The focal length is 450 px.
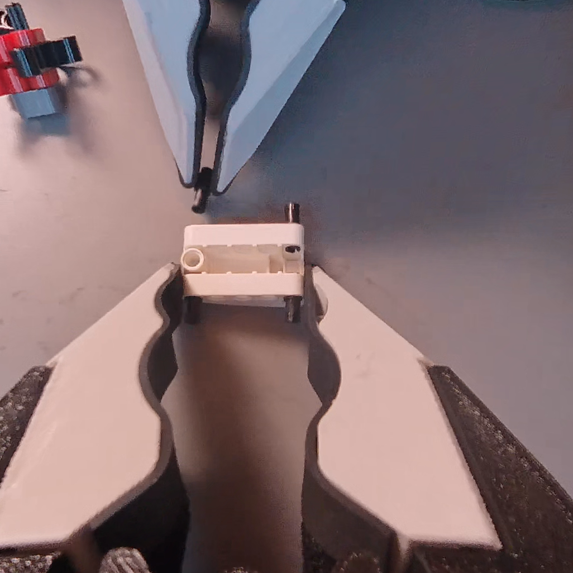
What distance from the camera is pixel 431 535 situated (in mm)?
63

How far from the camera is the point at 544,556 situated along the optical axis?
0.202 feet

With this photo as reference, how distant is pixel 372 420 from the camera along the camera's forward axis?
0.268 ft

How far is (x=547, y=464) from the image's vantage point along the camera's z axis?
6.14 inches

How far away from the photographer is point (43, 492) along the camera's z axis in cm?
6.3

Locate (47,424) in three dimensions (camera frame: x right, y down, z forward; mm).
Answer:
(-43, 25, 75)

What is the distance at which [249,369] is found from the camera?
0.482 ft

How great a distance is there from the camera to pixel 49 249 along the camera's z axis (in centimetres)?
14.7

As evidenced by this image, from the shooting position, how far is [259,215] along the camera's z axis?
0.543 feet

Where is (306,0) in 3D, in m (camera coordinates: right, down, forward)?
(0.004, -0.074, 0.126)

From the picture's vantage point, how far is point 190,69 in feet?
0.428

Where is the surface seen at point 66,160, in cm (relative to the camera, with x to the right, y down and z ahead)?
(-7.9, -4.3, 15.8)
